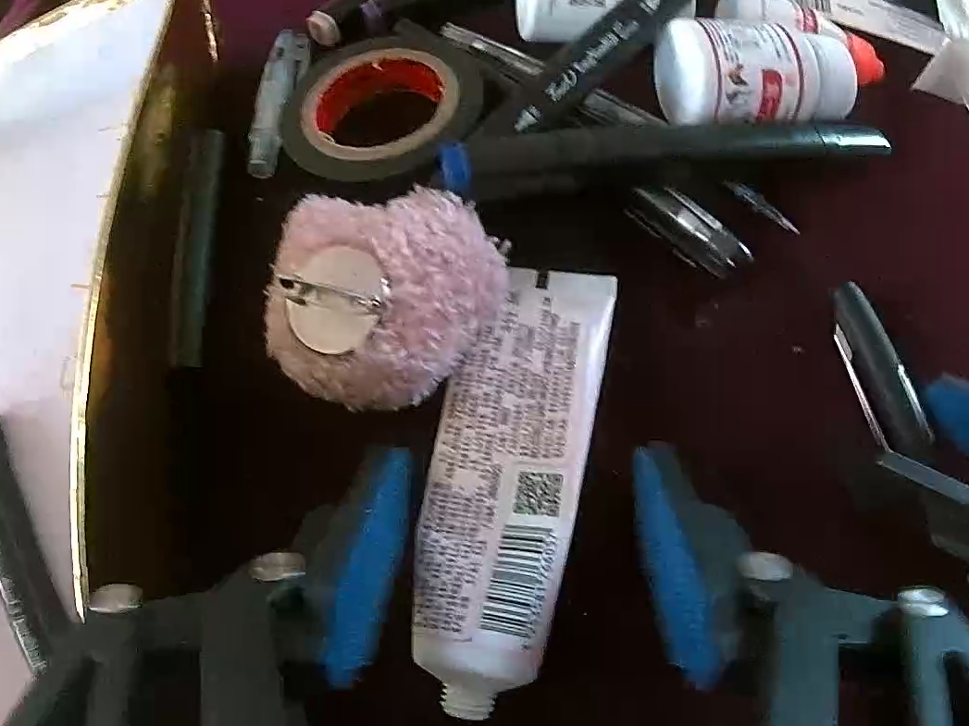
How much is the width of the white tube at (x=504, y=476)? I'd estimate 3.0 centimetres.
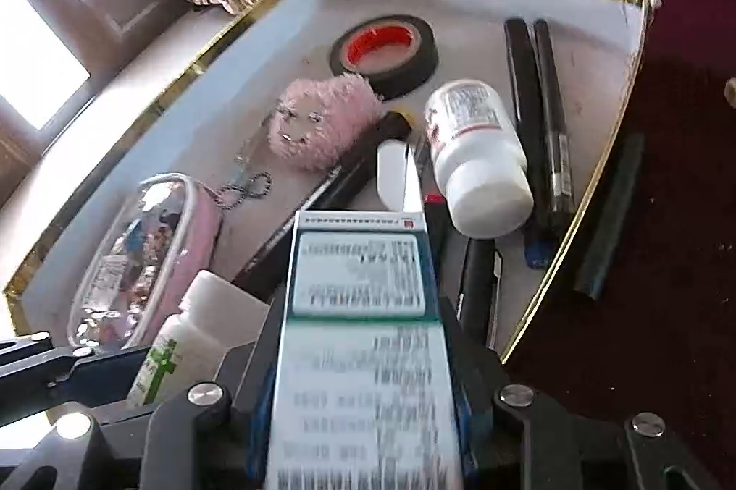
How much is the width of the black tape roll at (x=411, y=33)? I'd estimate 5.6 centimetres.
